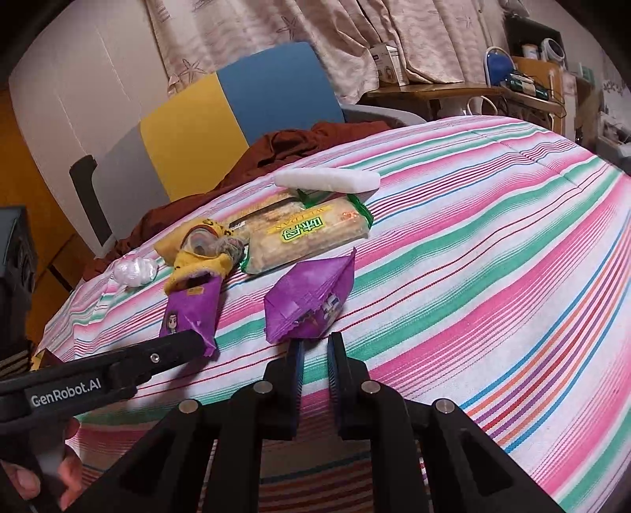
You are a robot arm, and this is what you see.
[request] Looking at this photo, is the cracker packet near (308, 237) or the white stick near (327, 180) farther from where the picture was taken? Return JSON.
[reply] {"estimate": "white stick"}
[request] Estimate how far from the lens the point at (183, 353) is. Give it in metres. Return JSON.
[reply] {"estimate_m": 0.117}
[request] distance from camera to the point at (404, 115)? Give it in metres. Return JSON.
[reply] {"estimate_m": 0.475}
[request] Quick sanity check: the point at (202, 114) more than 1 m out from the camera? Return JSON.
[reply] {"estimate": false}
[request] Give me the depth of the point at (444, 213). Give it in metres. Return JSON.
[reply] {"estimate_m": 0.171}
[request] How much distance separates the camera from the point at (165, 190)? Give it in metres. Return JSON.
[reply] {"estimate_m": 0.793}
